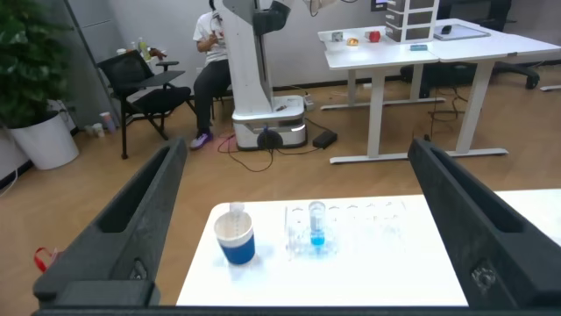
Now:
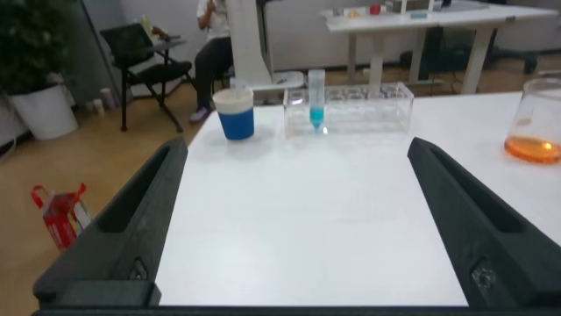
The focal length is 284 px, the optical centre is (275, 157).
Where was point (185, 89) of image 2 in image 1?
[184, 110]
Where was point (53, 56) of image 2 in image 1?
[51, 88]
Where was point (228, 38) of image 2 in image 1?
[227, 64]
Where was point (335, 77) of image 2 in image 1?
[336, 93]
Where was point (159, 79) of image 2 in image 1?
[159, 110]
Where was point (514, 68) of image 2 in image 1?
[516, 83]
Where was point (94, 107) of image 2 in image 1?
[94, 131]
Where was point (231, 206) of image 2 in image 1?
out of view
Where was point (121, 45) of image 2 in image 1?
[119, 75]
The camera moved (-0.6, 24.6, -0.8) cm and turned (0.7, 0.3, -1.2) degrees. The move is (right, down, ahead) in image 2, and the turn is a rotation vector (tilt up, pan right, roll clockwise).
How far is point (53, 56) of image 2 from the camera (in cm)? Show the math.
In image 1: (51, 88)
Lens distortion: small
Without the rotation = (51, 88) rotated by (-0.7, -0.3, 1.2) degrees = (51, 87)
Parallax in y = 87 - 56 = 31 px
Pixels from centre = 87 - 157 = -70 px
Depth = (focal length × move down - pixels from centre × move ahead) / parallax = (284 × 24.6 - (-70) × (-0.8)) / 31 = (6986.4 - 56) / 31 = 6930.4 / 31 = 223.6 cm
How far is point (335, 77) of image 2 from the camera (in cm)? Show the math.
In image 1: (336, 93)
Lens distortion: small
Without the rotation = (336, 93) rotated by (-0.7, -0.3, 1.2) degrees = (336, 98)
Parallax in y = 98 - 77 = 21 px
Pixels from centre = 98 - 157 = -59 px
Depth = (focal length × move down - pixels from centre × move ahead) / parallax = (284 × 24.6 - (-59) × (-0.8)) / 21 = (6986.4 - 47.2) / 21 = 6939.2 / 21 = 330.4 cm
